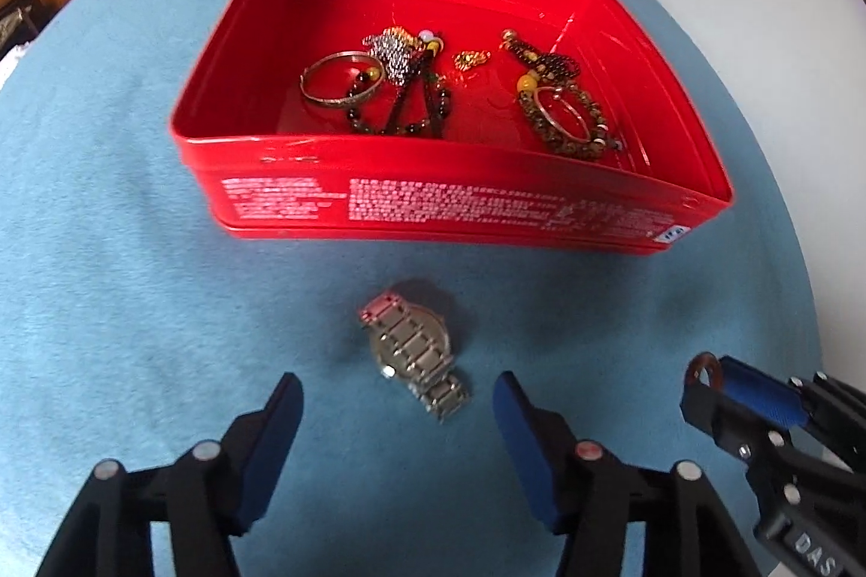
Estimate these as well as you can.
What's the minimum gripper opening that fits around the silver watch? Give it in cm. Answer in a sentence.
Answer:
I'd say 2.8 centimeters.
